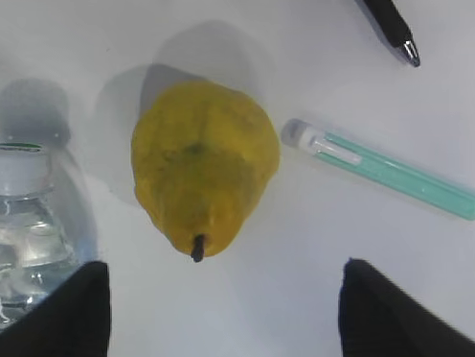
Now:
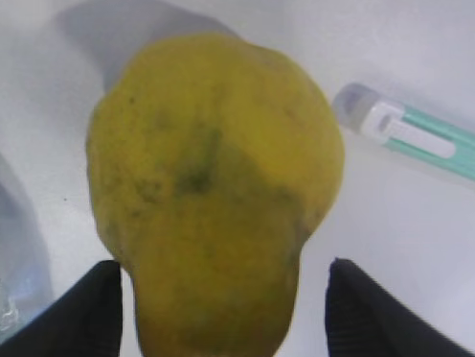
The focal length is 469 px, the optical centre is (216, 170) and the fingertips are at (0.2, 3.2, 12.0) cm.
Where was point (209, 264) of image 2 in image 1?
[200, 183]
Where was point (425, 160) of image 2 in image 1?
[343, 168]
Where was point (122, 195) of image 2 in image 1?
[153, 159]
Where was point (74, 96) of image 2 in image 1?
[122, 124]
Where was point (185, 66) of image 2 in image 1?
[188, 91]
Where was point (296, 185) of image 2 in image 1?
[249, 155]
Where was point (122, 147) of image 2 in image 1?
[153, 135]
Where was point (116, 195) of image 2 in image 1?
[149, 161]
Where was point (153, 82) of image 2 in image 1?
[171, 99]
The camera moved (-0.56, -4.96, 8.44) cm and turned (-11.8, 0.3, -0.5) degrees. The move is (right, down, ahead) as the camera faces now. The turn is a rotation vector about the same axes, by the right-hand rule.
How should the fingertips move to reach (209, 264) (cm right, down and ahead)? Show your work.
In image 1: (200, 183)
Lens distortion: small
With the camera's turn undone = (200, 183) rotated by (11.8, -0.3, 0.5) degrees = (198, 85)
Shift in y = 85 − 264 = -179 px
Pixels from centre = 85 − 170 = -85 px
Depth = (focal length × move down − pixels from centre × move ahead) ÷ shift = (469 × (-4.96) − (-85) × 8.44) ÷ (-179) = (-2326.24 − (-717.4)) ÷ (-179) = -1608.84 ÷ (-179) = 9.0 cm
Right of the camera = (x − centre x) × depth ÷ focal length = (209 − 216) × 9.0 ÷ 469 = -0.1 cm
Down from the camera = (y − centre y) × depth ÷ focal length = (264 − 170) × 9.0 ÷ 469 = 1.8 cm
Offset = (right, down, depth) − fingertips = (-0.1, 1.8, 9.0) − (0.2, 3.2, 12.0) = (-0.3, -1.4, -3.0) cm
If I closed now, would that point be between the fingertips? no
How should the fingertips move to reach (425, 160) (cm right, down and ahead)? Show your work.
In image 1: (343, 168)
Lens distortion: small
With the camera's turn undone = (343, 168) rotated by (11.8, -0.3, 0.5) degrees = (344, 71)
Shift in y = 71 − 160 = -89 px
Pixels from centre = 71 − 170 = -99 px
Depth = (focal length × move down − pixels from centre × move ahead) ÷ shift = (469 × (-4.96) − (-99) × 8.44) ÷ (-89) = (-2326.24 − (-835.56)) ÷ (-89) = -1490.68 ÷ (-89) = 16.7 cm
Right of the camera = (x − centre x) × depth ÷ focal length = (425 − 216) × 16.7 ÷ 469 = 7.4 cm
Down from the camera = (y − centre y) × depth ÷ focal length = (160 − 170) × 16.7 ÷ 469 = -0.4 cm
Offset = (right, down, depth) − fingertips = (7.4, -0.4, 16.7) − (0.2, 3.2, 12.0) = (7.2, -3.6, 4.7) cm
If I closed now, would that point be between the fingertips? no
